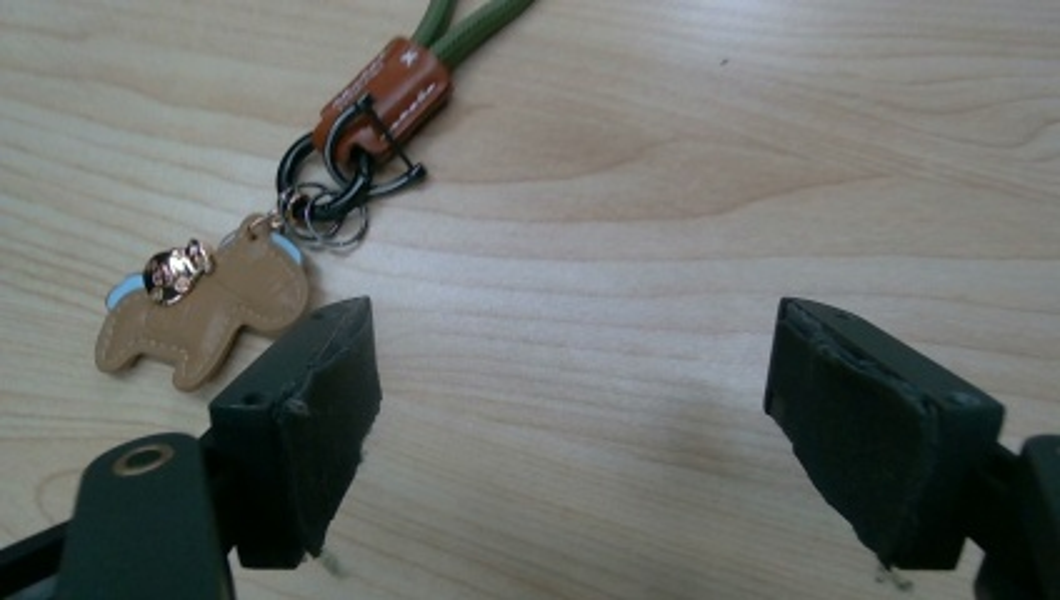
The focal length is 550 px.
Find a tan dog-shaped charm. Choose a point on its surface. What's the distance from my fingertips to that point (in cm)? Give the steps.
Where the fingertips would meet: at (571, 331), depth ≈ 11.2 cm
Tan dog-shaped charm: at (203, 293), depth ≈ 13.9 cm
Forward = object depth − fingertip depth = 13.9 − 11.2 = 2.7 cm
Right of the fingertips ≈ -9.3 cm
Down from the fingertips ≈ -0.8 cm
Straight-line distance = √(forward² + right² + down²) = √(2.7² + (-9.3)² + (-0.8)²) = 9.7 cm
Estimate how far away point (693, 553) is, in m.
0.117
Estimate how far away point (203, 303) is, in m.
0.138
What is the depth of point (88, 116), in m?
0.166
